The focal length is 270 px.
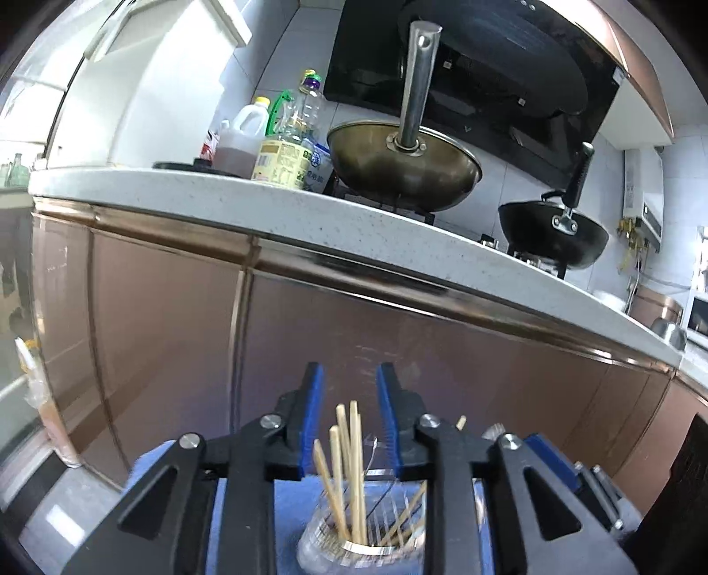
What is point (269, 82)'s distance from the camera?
2.185ft

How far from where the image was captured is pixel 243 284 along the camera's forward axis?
0.828 ft

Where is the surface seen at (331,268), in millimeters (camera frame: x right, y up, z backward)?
(-18, 27, -249)

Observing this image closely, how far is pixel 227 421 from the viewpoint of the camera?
0.29 metres

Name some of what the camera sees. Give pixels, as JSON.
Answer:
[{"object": "clear utensil holder", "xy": [354, 549]}]

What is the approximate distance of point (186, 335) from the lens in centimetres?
26.6

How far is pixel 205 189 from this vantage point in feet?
0.72

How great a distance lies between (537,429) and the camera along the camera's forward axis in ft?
1.04

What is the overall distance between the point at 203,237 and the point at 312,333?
14.8 cm

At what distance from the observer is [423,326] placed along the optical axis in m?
0.27

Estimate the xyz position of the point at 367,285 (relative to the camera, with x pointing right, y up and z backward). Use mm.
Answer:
(16, 11, -254)

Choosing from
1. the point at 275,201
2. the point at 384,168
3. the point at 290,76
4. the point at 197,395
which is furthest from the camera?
the point at 290,76

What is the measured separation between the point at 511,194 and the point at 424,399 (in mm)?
823

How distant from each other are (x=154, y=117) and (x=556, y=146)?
41.73 inches

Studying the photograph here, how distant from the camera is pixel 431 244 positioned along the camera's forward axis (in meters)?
0.24

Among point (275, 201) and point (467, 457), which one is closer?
point (467, 457)

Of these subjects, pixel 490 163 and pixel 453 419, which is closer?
pixel 453 419

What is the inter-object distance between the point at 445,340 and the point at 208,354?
259 millimetres
